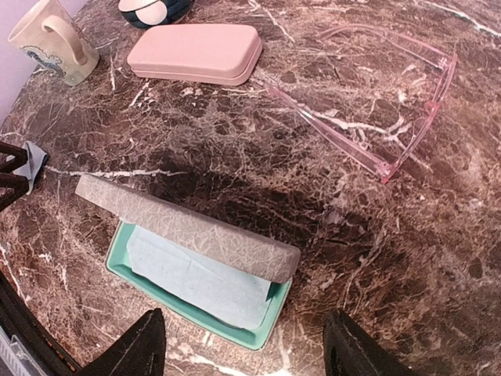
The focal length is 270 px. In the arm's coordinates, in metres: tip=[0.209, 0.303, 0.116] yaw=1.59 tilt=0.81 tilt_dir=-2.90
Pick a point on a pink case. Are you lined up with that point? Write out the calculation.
Pink case: at (218, 54)
Spot straight below the gripper: (274, 304)
Error right in the picture ~ -0.044 m
Error up in the picture ~ 0.228 m
Picture right, in the arm's axes = (cos(yaw), sin(yaw)) = (cos(1.59), sin(1.59)) = (-0.019, 1.000)
Picture up, in the arm's axes = (-sin(yaw), cos(yaw)) = (-1.000, -0.019)
Move = error right * picture right + error up * picture up = -0.044 * (-0.019, 1.000) + 0.228 * (-1.000, -0.019) = (-0.227, -0.048) m
Target = tip + move = (0.209, 0.303) + (-0.227, -0.048) = (-0.018, 0.255) m
Length of the move = sqrt((-0.227)**2 + (-0.048)**2) = 0.232 m
Lined up (within 0.02 m)? 0.232 >= 0.02, so no
